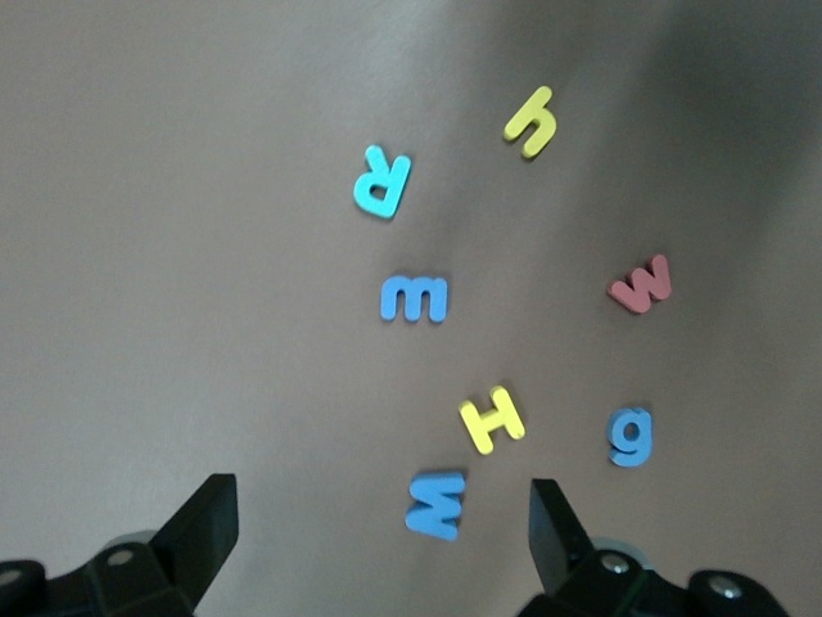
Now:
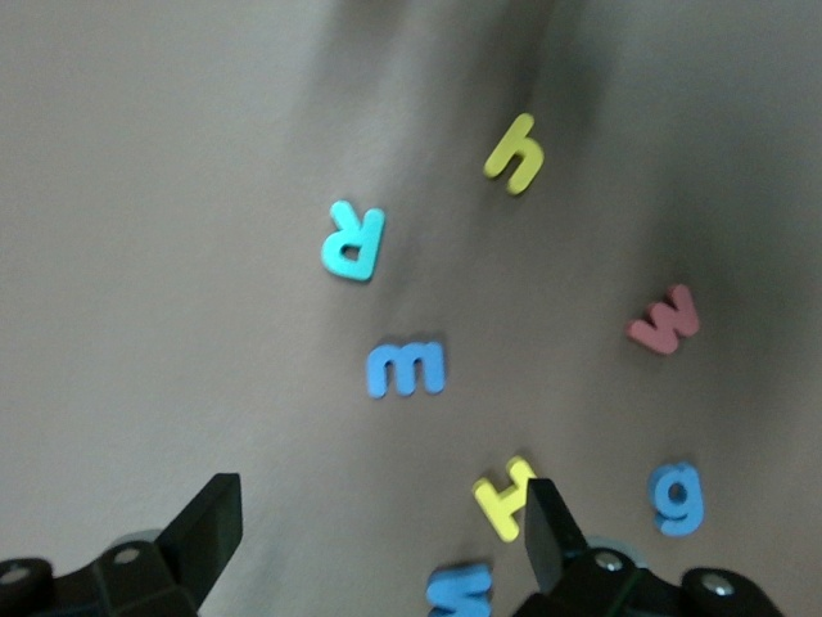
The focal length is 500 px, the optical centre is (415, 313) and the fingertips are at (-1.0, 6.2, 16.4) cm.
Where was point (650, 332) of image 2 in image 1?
[628, 292]
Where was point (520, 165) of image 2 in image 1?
[535, 132]
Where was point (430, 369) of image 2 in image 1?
[435, 301]
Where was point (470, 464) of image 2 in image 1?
[459, 387]
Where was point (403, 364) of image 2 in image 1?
[413, 294]
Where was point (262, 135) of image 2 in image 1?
[311, 78]
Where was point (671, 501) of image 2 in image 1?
[624, 438]
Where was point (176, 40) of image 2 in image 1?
out of view
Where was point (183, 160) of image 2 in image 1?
[237, 93]
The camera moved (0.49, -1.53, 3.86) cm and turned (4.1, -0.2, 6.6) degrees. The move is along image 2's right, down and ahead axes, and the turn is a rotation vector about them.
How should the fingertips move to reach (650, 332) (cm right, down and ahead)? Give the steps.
Same point in image 1: (628, 292)
Lens distortion: small
Without the rotation = (628, 292) rotated by (-4.1, 0.2, -6.6) degrees = (628, 303)
Parallax in y = 303 - 332 = -29 px
Pixels from centre = 303 - 313 = -10 px
Depth = (focal length × move down - pixels from centre × move ahead) / parallax = (500 × (-1.53) - (-10) × 3.86) / (-29) = (-765 - (-38.6)) / (-29) = -726.4 / (-29) = 25.0 cm
Right of the camera ≈ 11.9 cm
Down from the camera ≈ 0.9 cm
Offset = (right, down, depth) - fingertips = (11.9, 0.9, 25.0) - (-1.0, 6.2, 16.4) = (12.9, -5.3, 8.6) cm
Between the fingers? no
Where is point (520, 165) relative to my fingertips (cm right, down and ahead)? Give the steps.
Same point in image 1: (535, 132)
Lens distortion: small
Without the rotation = (535, 132) rotated by (-4.1, 0.2, -6.6) degrees = (515, 159)
Parallax in y = 159 - 165 = -6 px, too small to triangulate
Depth by eye ≈ 24.2 cm
Right of the camera = (x - centre x) × depth / focal length = (520 - 415) × 24.2 / 500 = 5.1 cm
Down from the camera = (y - centre y) × depth / focal length = (165 - 313) × 24.2 / 500 = -7.2 cm
Offset = (right, down, depth) - fingertips = (5.1, -7.2, 24.2) - (-1.0, 6.2, 16.4) = (6.1, -13.4, 7.8) cm
Between the fingers? no
